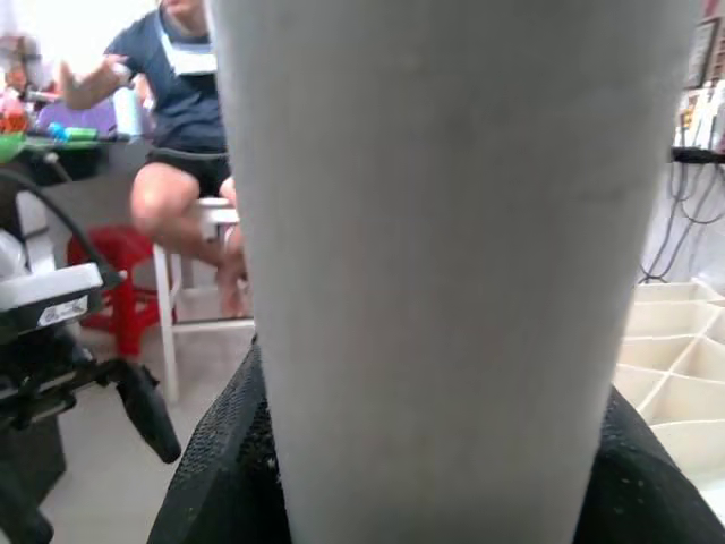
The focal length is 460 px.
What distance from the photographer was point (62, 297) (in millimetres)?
273

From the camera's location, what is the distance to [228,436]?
6.3cm

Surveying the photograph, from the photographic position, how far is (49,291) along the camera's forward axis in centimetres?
26.9

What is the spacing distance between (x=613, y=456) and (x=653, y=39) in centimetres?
5.2

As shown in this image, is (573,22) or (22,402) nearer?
(573,22)

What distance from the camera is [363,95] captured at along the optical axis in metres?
0.05

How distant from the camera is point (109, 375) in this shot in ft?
1.02

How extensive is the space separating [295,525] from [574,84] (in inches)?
2.49

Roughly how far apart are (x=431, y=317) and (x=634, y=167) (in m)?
0.03

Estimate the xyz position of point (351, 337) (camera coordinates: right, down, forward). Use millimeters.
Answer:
(-1, 9, 58)

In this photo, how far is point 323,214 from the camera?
0.176 feet

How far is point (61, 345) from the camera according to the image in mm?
282

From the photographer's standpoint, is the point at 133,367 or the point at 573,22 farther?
the point at 133,367

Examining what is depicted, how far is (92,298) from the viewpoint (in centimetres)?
28.0

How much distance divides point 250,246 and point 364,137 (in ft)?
0.07

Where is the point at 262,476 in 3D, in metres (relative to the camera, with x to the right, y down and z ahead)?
(-0.013, 0.028, 0.060)
